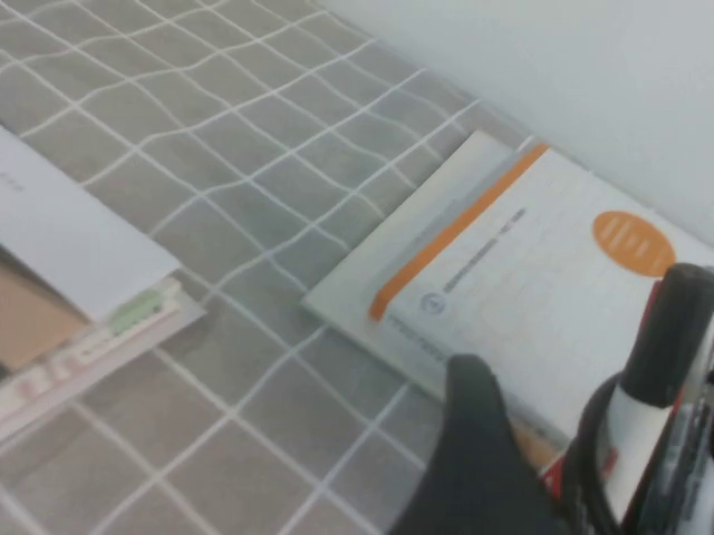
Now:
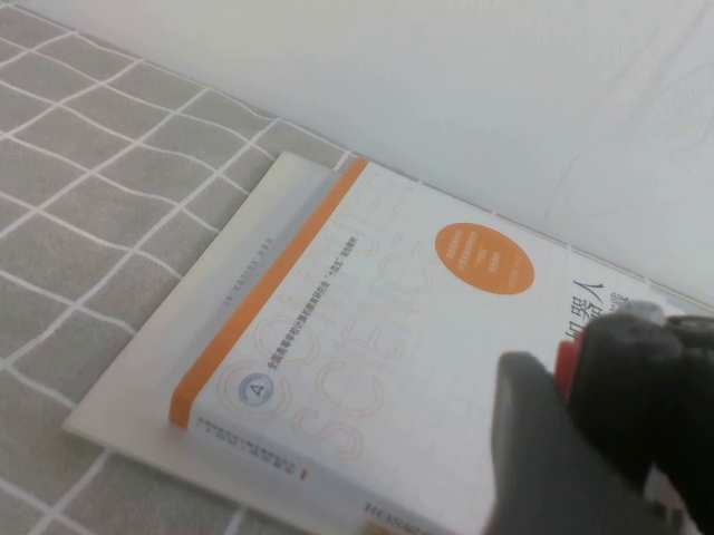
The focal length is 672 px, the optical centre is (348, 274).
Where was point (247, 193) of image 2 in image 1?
[442, 160]
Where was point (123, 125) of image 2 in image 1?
[355, 93]
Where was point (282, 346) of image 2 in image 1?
[455, 278]
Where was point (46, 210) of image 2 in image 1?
[297, 153]
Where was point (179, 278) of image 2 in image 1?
[383, 217]
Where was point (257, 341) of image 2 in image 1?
[437, 272]
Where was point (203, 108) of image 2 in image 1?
[417, 86]
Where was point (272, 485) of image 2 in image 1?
[433, 371]
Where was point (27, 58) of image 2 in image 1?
[290, 30]
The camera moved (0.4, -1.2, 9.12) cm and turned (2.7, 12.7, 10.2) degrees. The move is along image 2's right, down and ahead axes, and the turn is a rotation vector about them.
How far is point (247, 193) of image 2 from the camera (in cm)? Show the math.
In image 1: (442, 160)
Lens distortion: small
Without the rotation = (442, 160) rotated by (-2.7, -12.7, -10.2) degrees = (274, 191)
Shift in x = 274 − 247 = 27 px
Pixels from centre = 274 − 348 = -74 px
Depth = (focal length × move right − pixels from centre × move ahead) ÷ shift = (672 × 0.4 − (-74) × 9.12) ÷ 27 = (268.8 − (-674.88)) ÷ 27 = 943.68 ÷ 27 = 35.0 cm
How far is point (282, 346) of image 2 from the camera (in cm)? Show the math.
In image 1: (455, 278)
Lens distortion: small
Without the rotation = (455, 278) rotated by (-2.7, -12.7, -10.2) degrees = (308, 304)
Shift in y = 304 − 346 = -42 px
Pixels from centre = 304 − 274 = 30 px
Depth = (focal length × move down − pixels from centre × move ahead) ÷ shift = (672 × (-1.2) − 30 × 9.12) ÷ (-42) = (-806.4 − 273.6) ÷ (-42) = -1080 ÷ (-42) = 25.7 cm
